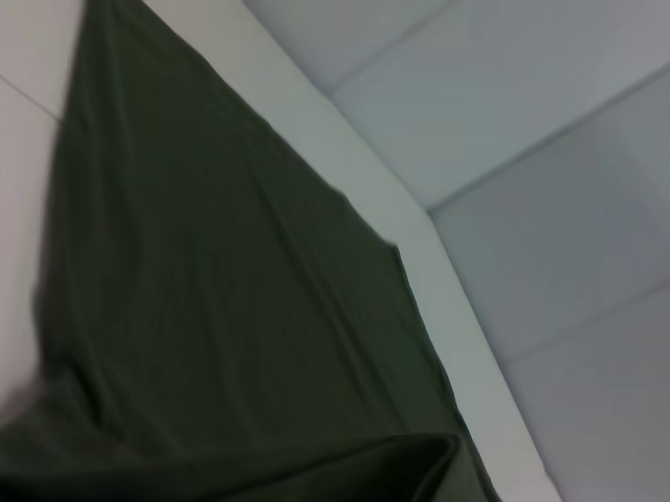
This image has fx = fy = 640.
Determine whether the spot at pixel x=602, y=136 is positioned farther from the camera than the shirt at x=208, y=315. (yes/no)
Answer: Yes.
